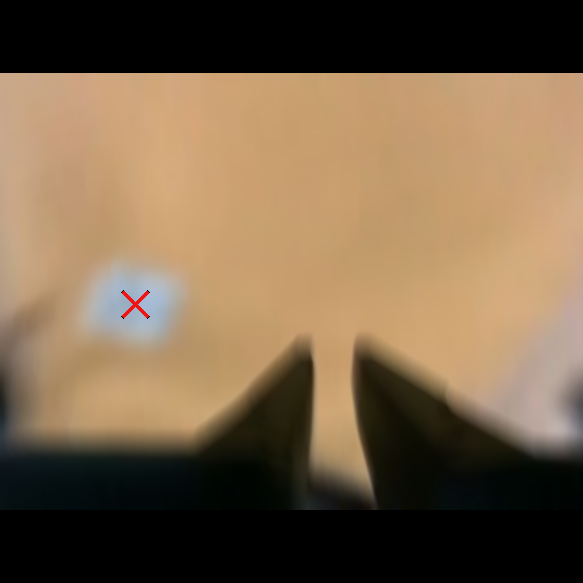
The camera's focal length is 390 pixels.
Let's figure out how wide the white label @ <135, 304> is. about 4.4 cm
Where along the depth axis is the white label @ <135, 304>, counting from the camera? about 18.5 cm
